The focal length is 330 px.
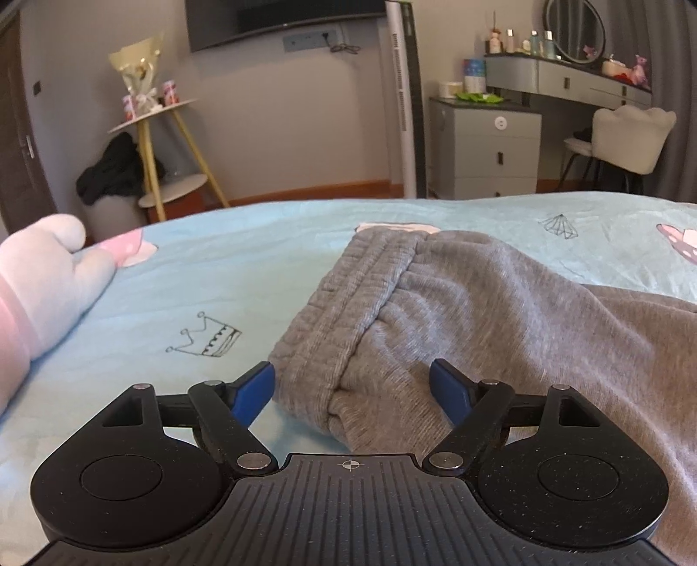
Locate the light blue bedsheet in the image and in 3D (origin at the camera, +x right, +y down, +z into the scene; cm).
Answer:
(244, 270), at (-10.4, -1.9, 31.2)

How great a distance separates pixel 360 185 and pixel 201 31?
114.5 centimetres

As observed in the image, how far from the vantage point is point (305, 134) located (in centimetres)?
146.7

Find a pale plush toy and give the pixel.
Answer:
[39, 279]

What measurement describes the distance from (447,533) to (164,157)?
73.00 inches

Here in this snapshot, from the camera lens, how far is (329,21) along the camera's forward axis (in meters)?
1.125

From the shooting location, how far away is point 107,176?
45.97 inches

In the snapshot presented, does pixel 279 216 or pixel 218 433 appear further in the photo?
pixel 279 216

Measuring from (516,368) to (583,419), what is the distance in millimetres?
84

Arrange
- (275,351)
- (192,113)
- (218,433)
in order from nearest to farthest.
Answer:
(218,433) < (275,351) < (192,113)

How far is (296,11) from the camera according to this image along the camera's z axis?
3.432ft

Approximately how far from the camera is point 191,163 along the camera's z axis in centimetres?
146.3

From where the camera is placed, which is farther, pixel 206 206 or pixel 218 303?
pixel 206 206

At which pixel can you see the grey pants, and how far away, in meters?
(501, 305), 0.173 meters

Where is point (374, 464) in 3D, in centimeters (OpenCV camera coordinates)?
(0.5, 3.6, 6.1)

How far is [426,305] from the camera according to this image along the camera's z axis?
18.0cm

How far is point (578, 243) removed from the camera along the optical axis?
0.287 m

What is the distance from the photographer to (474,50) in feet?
3.753

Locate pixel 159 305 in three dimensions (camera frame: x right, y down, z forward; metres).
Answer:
(-0.188, 0.016, 0.286)

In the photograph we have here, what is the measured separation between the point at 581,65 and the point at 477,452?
1943 millimetres
